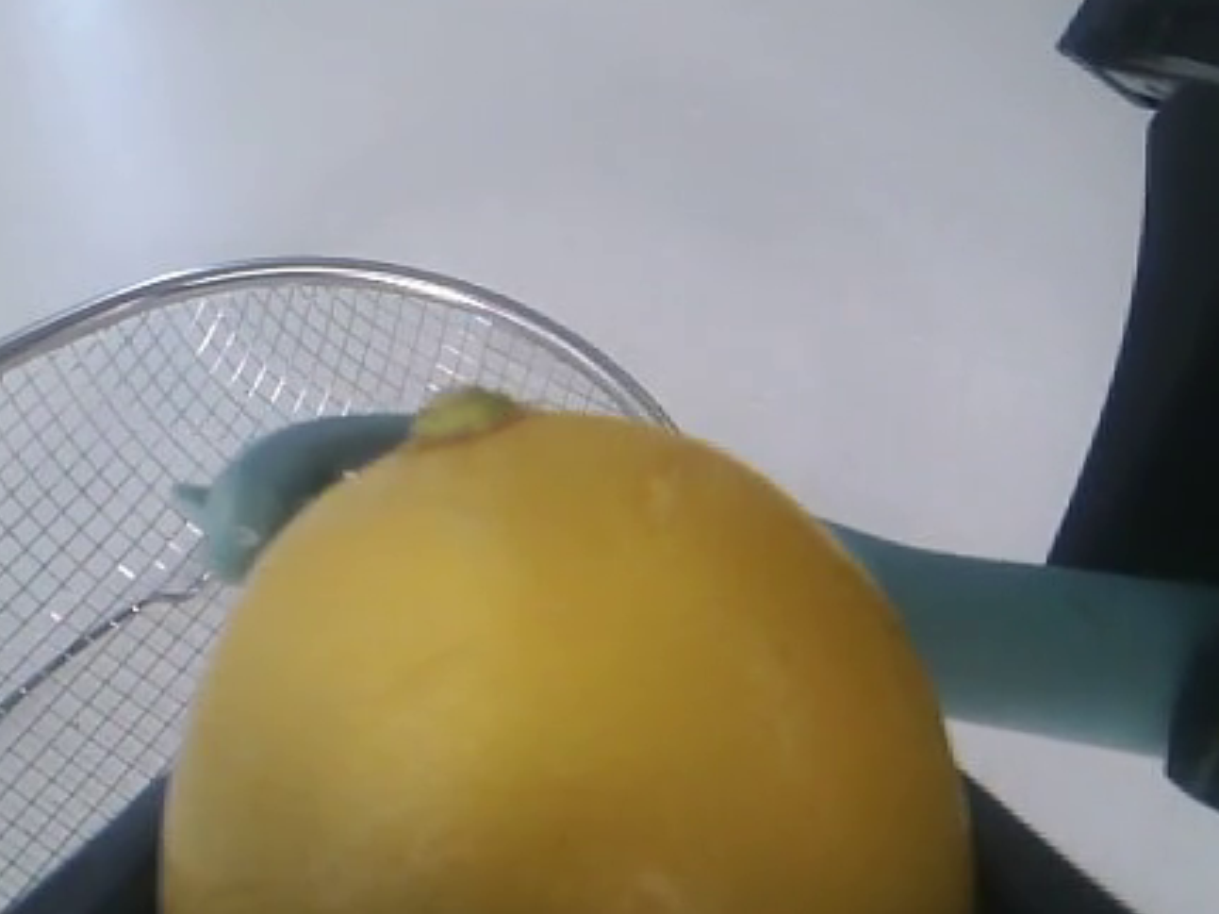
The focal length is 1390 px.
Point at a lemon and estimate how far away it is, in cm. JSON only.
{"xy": [569, 836], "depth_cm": 7.5}
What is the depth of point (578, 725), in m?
0.077
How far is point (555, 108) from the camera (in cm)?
48.8
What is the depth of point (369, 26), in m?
0.507
